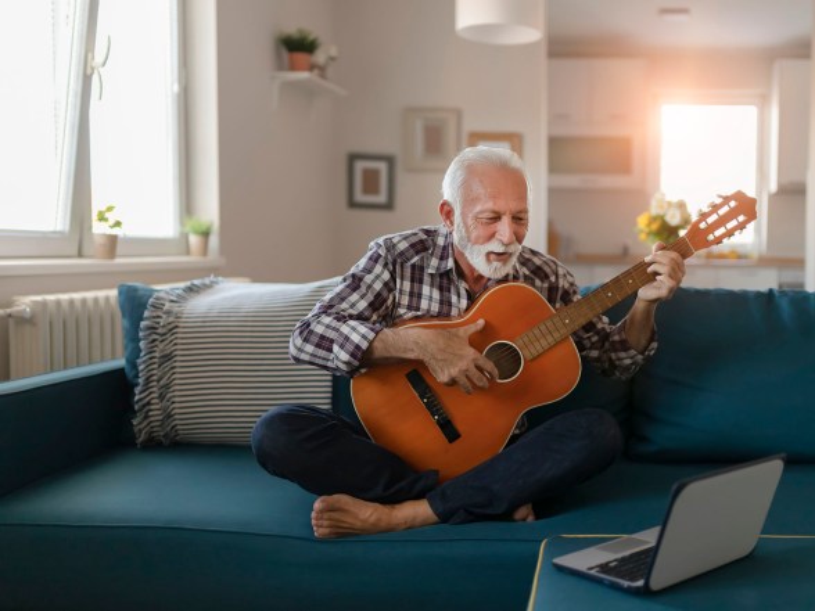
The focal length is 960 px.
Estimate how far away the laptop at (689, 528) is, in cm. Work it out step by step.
Opposite edges: (552, 564), (784, 469)
Physical size ~ 35.1 cm
Size in pixels = sqrt((784 - 552)**2 + (564 - 469)**2) = 251 px
Depth = focal length * physical size / size in pixels = 960 * 35.1 / 251 = 134.2 cm
